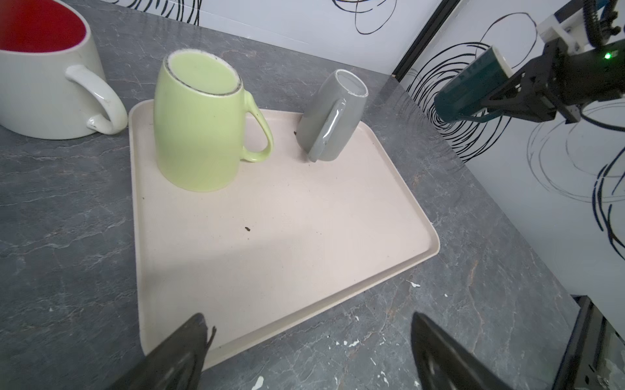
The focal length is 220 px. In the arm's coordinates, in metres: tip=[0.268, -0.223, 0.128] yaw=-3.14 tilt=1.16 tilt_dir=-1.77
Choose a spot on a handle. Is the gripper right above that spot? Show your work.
Handle: at (76, 73)
Spot straight below the gripper: (250, 346)
Error right in the image ≈ -0.177 m
Error up in the image ≈ 0.159 m
Image right, in the arm's axes = (cos(yaw), sin(yaw)) = (cos(-3.14), sin(-3.14)) = (-1.000, -0.002)
Image up, in the arm's axes = (-sin(yaw), cos(yaw)) = (0.002, -1.000)
Move = error right * image right + error up * image up = -0.177 * (-1.000, -0.002) + 0.159 * (0.002, -1.000) = (0.177, -0.159) m
Goal = tip + move = (0.268, -0.223) + (0.177, -0.159) = (0.445, -0.382) m
Length of the move = sqrt(0.177^2 + (-0.159)^2) = 0.238 m
Lined up (within 0.02 m)? 0.238 >= 0.02, so no
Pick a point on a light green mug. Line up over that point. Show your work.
Light green mug: at (202, 102)
Spot straight below the gripper: (250, 346)
Error right in the image ≈ -0.081 m
Error up in the image ≈ 0.139 m
Image right, in the arm's axes = (cos(yaw), sin(yaw)) = (cos(-3.14), sin(-3.14)) = (-1.000, -0.002)
Image up, in the arm's axes = (-sin(yaw), cos(yaw)) = (0.002, -1.000)
Move = error right * image right + error up * image up = -0.081 * (-1.000, -0.002) + 0.139 * (0.002, -1.000) = (0.081, -0.139) m
Goal = tip + move = (0.268, -0.223) + (0.081, -0.139) = (0.349, -0.362) m
Length of the move = sqrt(0.081^2 + (-0.139)^2) = 0.161 m
Lined up before the move (within 0.02 m)? 0.161 >= 0.02, so no
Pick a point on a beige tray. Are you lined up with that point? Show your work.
Beige tray: at (335, 218)
Spot straight below the gripper: (250, 346)
Error right in the image ≈ 0.091 m
Error up in the image ≈ 0.140 m
Image right, in the arm's axes = (cos(yaw), sin(yaw)) = (cos(-3.14), sin(-3.14)) = (-1.000, -0.002)
Image up, in the arm's axes = (-sin(yaw), cos(yaw)) = (0.002, -1.000)
Move = error right * image right + error up * image up = 0.091 * (-1.000, -0.002) + 0.140 * (0.002, -1.000) = (-0.091, -0.140) m
Goal = tip + move = (0.268, -0.223) + (-0.091, -0.140) = (0.177, -0.363) m
Length of the move = sqrt((-0.091)^2 + (-0.140)^2) = 0.167 m
Lined up (within 0.02 m)? 0.167 >= 0.02, so no
